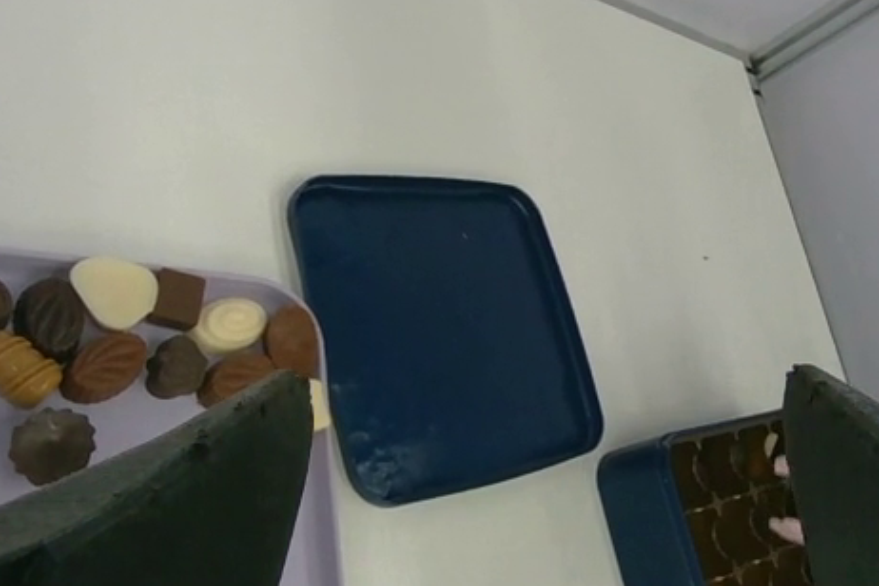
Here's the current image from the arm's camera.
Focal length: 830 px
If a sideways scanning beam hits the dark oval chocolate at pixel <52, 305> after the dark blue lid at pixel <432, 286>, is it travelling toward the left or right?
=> left
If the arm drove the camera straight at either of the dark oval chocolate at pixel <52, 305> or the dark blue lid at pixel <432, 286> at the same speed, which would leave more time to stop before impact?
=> the dark blue lid
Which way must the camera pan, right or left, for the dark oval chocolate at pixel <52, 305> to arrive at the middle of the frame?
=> left
